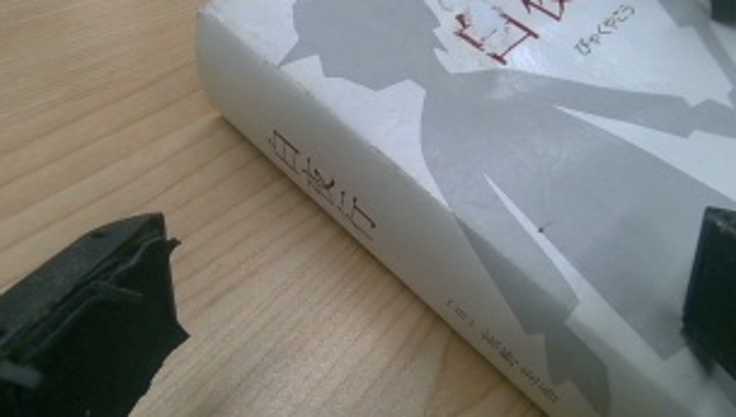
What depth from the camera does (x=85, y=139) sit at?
0.156m

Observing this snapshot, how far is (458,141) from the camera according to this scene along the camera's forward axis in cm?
11.9

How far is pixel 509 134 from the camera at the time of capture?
0.121 meters

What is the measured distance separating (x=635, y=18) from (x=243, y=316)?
0.434 feet

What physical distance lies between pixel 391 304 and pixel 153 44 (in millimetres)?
124

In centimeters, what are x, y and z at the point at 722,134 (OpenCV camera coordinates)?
(8.5, -1.8, 12.4)

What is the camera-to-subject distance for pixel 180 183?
5.94 inches

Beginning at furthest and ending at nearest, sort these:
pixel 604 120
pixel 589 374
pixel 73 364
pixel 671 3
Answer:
pixel 671 3, pixel 604 120, pixel 589 374, pixel 73 364

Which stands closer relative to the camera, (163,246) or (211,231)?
(163,246)

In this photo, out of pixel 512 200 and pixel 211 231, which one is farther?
pixel 211 231

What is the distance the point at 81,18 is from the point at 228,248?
112 mm

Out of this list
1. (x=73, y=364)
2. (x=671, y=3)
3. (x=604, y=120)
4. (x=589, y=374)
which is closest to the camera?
(x=73, y=364)

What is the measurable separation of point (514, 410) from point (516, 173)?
57mm

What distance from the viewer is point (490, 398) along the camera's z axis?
12.7cm

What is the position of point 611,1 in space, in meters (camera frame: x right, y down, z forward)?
(0.069, -0.059, 0.147)

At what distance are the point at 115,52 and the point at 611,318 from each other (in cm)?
17.1

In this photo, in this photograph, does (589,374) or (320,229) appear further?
(320,229)

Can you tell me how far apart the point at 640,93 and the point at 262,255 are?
106mm

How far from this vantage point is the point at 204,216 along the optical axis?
0.145 metres

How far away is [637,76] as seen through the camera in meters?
0.133

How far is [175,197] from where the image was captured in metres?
0.148

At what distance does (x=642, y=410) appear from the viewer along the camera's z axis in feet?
0.323

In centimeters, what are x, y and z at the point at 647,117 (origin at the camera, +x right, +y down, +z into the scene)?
(6.8, -2.2, 12.6)
